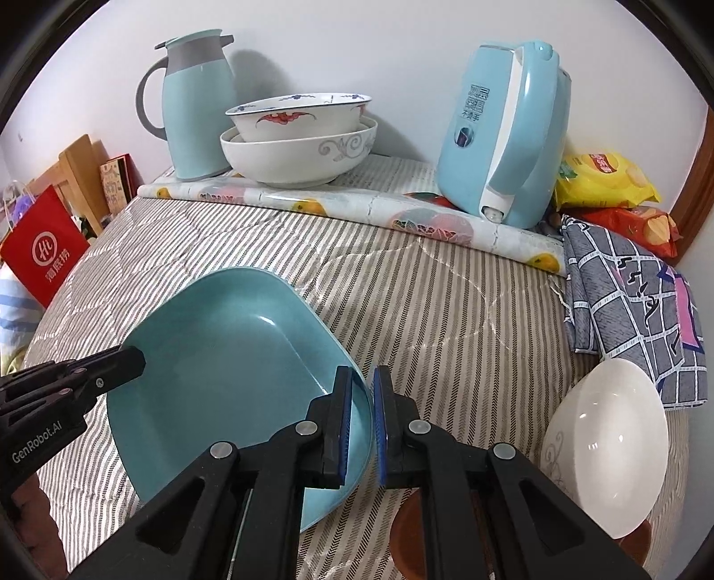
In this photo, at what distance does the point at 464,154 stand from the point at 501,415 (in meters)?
0.247

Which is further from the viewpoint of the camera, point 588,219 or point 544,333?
point 588,219

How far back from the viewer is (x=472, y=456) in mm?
66

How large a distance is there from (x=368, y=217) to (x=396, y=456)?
0.751 feet

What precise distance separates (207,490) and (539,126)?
261mm

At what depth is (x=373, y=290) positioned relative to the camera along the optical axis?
226mm

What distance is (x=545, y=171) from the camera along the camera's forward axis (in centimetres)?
21.5

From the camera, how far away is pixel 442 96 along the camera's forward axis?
0.297m

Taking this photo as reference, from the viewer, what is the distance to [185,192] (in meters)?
0.297

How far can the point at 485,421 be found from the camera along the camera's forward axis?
0.536ft

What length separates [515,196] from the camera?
234mm

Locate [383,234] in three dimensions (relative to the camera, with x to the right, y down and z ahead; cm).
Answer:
(2.0, -6.9, 26.6)

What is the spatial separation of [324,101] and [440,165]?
8.01 inches

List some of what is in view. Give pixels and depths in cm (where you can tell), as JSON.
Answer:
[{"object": "pale blue jug", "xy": [196, 106], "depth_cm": 25.4}, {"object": "striped quilted bedcover", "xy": [446, 321], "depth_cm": 21.0}, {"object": "checked cloth", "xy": [633, 304]}, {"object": "fruit-print mat", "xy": [357, 209], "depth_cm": 25.8}, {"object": "white bowl", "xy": [607, 451]}, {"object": "blue kettle", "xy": [504, 133]}]

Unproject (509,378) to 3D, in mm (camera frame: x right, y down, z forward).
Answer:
(111, 56, 182)

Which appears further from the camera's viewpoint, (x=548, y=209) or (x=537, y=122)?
(x=548, y=209)

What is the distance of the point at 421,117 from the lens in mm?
332

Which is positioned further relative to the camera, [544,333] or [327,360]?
[544,333]
